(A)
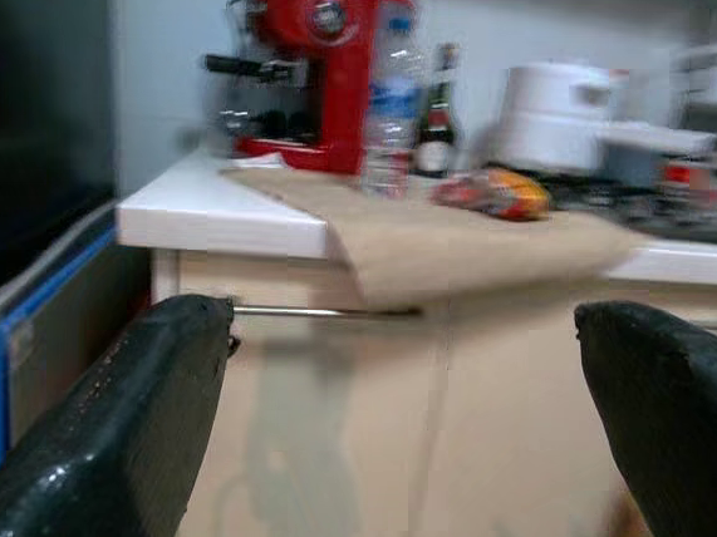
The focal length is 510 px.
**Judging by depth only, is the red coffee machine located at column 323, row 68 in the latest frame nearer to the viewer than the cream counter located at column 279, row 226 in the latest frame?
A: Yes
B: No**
B: No

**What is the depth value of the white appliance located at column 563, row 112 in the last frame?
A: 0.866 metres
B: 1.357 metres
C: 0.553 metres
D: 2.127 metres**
A: 0.866 metres

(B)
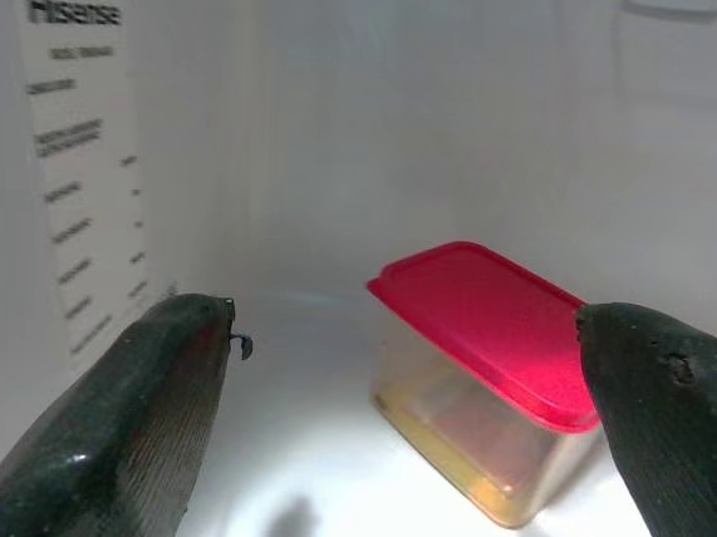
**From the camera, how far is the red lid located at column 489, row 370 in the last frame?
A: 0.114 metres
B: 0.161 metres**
B: 0.161 metres

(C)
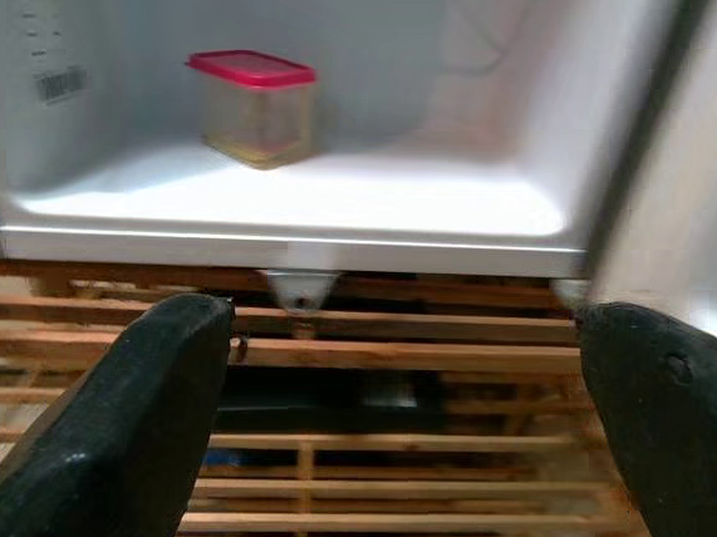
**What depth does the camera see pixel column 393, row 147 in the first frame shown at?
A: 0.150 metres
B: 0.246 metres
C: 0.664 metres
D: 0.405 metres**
C: 0.664 metres

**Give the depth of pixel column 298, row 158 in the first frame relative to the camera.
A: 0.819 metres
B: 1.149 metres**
A: 0.819 metres

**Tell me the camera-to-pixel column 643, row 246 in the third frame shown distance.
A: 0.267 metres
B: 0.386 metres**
A: 0.267 metres

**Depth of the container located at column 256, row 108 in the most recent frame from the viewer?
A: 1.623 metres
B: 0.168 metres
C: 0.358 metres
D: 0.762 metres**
C: 0.358 metres

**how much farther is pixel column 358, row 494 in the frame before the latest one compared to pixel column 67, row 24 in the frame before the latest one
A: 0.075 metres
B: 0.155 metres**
A: 0.075 metres

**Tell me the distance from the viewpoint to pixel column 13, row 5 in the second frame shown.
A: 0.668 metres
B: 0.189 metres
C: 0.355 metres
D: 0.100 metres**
D: 0.100 metres

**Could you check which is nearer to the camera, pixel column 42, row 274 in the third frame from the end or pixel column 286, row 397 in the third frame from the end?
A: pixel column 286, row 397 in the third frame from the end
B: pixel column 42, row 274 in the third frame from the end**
B: pixel column 42, row 274 in the third frame from the end

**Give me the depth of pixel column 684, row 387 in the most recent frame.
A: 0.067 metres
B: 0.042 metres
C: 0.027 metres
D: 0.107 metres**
A: 0.067 metres

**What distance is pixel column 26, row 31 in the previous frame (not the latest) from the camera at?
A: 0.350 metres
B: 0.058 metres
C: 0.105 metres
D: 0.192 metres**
C: 0.105 metres

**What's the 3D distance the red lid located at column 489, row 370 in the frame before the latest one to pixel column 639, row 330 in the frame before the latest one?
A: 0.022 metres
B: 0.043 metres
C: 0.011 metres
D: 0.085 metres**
D: 0.085 metres

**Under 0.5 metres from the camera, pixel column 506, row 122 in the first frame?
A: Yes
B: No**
B: No

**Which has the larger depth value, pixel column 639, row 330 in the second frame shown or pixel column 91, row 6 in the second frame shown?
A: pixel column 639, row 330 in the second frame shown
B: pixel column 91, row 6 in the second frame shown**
B: pixel column 91, row 6 in the second frame shown

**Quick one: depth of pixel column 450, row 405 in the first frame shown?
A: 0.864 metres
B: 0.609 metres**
B: 0.609 metres

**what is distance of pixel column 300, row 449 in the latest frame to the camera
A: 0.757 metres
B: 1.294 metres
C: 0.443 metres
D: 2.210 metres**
C: 0.443 metres

